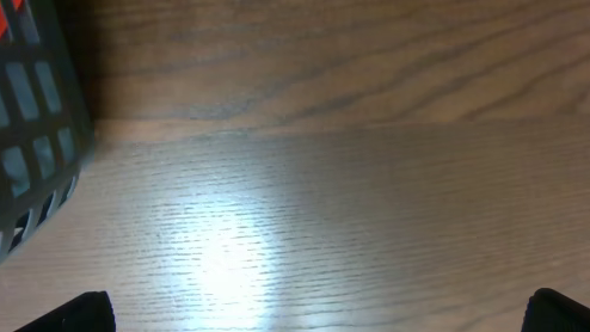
the spot at pixel [389, 291] vs the spot at pixel [182, 13], which is further away
The spot at pixel [389, 291].
At what distance from the camera does the spot at pixel [163, 93] appear?
~265 millimetres.
Checking: how far is the spot at pixel [319, 179] from the spot at pixel [346, 12]?
~112 millimetres.
Let me know the depth of the spot at pixel [346, 12].
~244 millimetres.
the depth at the spot at pixel [319, 179]?
~277 millimetres.
Are the camera and the spot at pixel [517, 254] separated by more than 500 millimetres? Return a boolean.
False
What's the camera's distance to the spot at pixel [275, 5]?
~246 millimetres.
